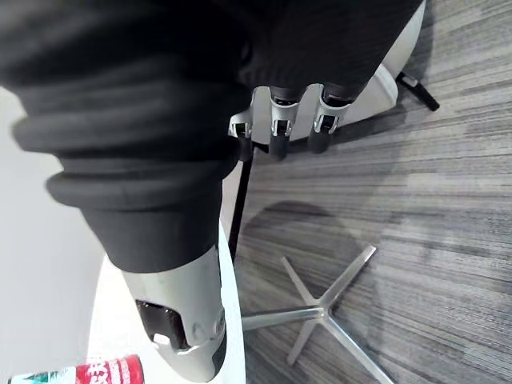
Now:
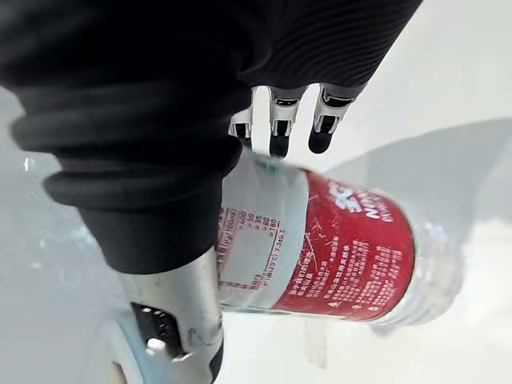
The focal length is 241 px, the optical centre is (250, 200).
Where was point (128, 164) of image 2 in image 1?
on the gripper
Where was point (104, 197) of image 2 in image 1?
on the gripper
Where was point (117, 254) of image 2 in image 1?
on the gripper
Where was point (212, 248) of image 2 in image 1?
on the gripper
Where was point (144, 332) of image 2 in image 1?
on the gripper
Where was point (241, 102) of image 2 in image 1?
on the gripper
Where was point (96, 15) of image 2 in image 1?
on the gripper
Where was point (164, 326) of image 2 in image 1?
on the gripper
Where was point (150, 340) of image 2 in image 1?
on the gripper
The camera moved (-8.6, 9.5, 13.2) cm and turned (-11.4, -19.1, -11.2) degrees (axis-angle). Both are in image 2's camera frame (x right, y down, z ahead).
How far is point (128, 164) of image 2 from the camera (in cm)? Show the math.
Same point in image 1: it moves with the camera, so can't triangulate
Depth by eye: about 4.4 cm
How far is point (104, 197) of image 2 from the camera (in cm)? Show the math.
Same point in image 1: it moves with the camera, so can't triangulate
Depth by eye: about 4.5 cm
